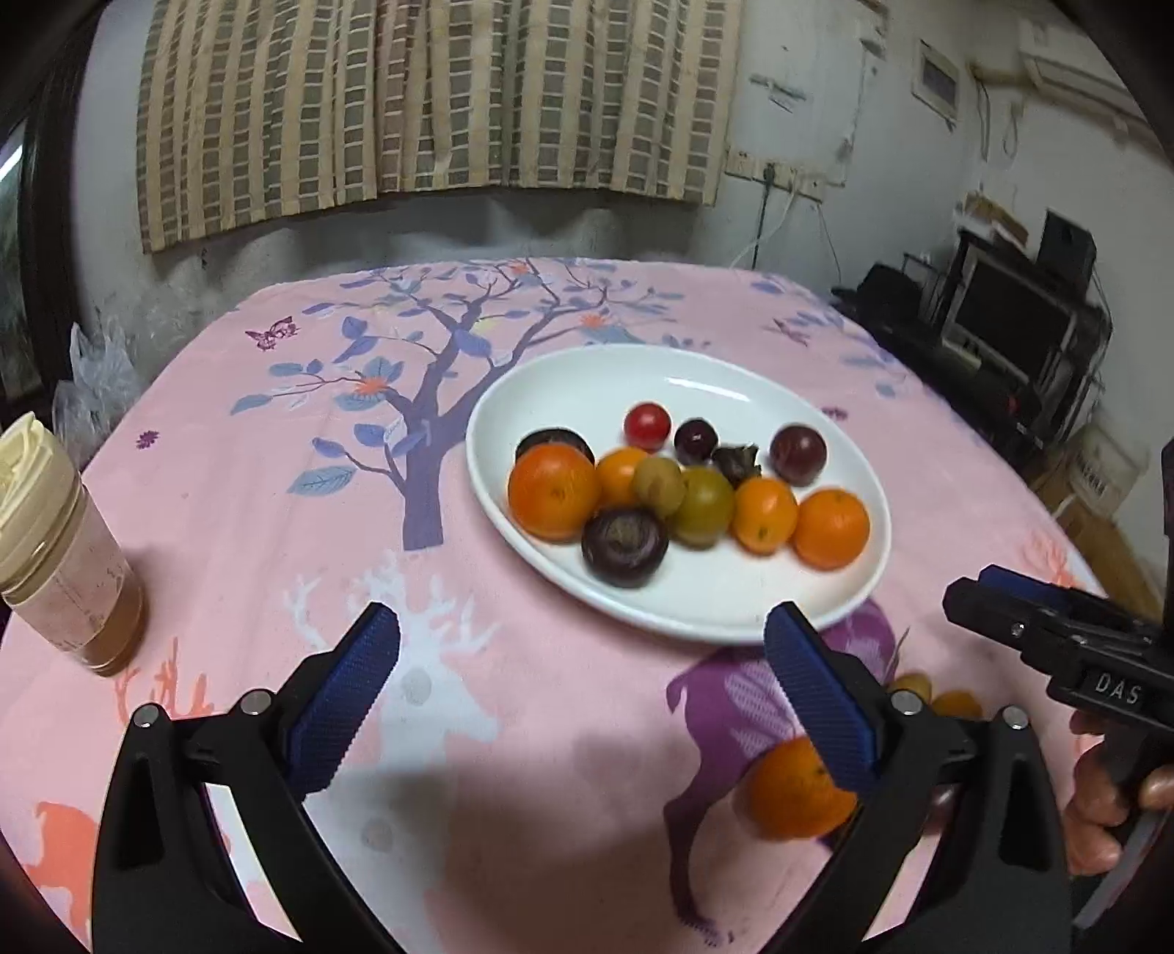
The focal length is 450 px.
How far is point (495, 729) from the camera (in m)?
0.156
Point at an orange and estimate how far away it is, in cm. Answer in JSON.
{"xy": [797, 795], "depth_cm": 11.6}
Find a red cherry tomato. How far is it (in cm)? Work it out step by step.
Location: (648, 425)
Opposite edges: (623, 418), (669, 432)
Span in the image = sqrt((669 - 623)^2 + (432 - 418)^2) = 48 px
Real span ≈ 3.0 cm
Depth = focal length * real span / span in the image = 450 * 3.0 / 48 = 28.1 cm
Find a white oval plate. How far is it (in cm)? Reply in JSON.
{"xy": [733, 381], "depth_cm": 33.8}
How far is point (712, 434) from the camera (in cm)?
26.8
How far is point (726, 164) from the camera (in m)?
0.905
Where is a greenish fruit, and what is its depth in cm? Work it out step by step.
Location: (706, 506)
Opposite edges: (694, 547), (714, 468)
Span in the image = sqrt((714 - 694)^2 + (547 - 468)^2) = 81 px
Real span ≈ 4.1 cm
Depth = focal length * real span / span in the image = 450 * 4.1 / 81 = 22.8 cm
